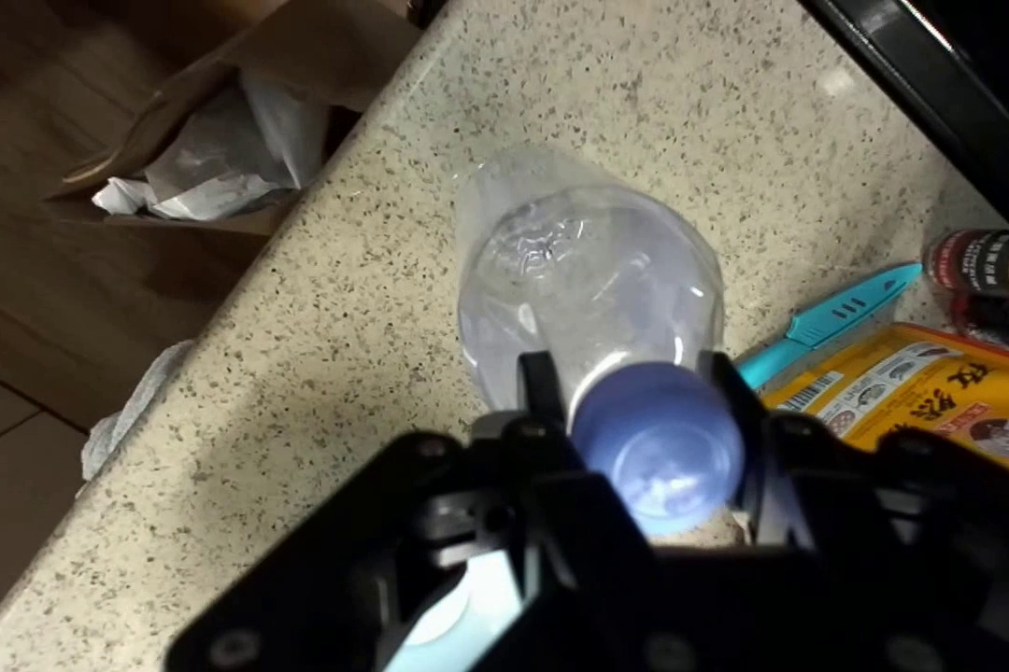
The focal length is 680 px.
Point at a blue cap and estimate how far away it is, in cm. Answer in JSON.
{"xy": [664, 458], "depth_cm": 13.7}
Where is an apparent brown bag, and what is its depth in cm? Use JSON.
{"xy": [342, 56], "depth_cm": 74.6}
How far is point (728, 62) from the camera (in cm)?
41.7
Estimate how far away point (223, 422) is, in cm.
39.5
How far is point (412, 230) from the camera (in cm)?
39.8
